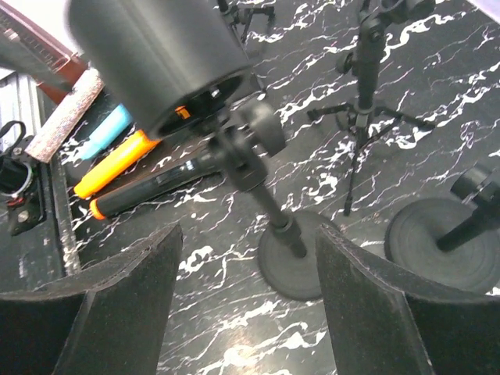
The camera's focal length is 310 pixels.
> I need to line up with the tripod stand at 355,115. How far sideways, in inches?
Close to 4.5 inches right.
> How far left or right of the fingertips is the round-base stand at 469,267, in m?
Estimate: 0.229 meters right.
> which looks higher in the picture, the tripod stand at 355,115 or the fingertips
In the picture, the tripod stand at 355,115 appears higher than the fingertips.
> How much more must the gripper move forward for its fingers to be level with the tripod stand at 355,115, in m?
Approx. 0.196 meters.
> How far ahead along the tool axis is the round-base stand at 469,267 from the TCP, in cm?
Roughly 6.2 centimeters ahead of the tips.
